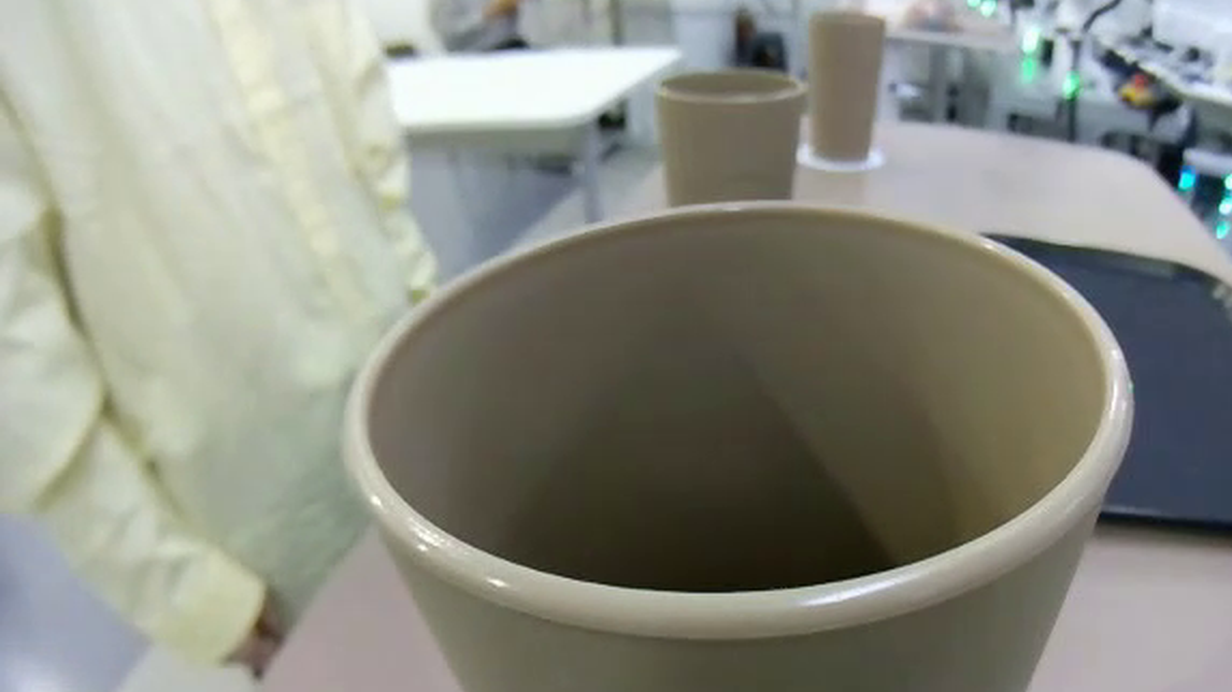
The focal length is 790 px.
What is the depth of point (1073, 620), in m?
0.302
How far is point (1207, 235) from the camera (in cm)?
66.5
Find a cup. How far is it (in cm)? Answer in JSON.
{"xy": [727, 121], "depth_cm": 38.8}
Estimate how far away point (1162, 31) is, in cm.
189.9
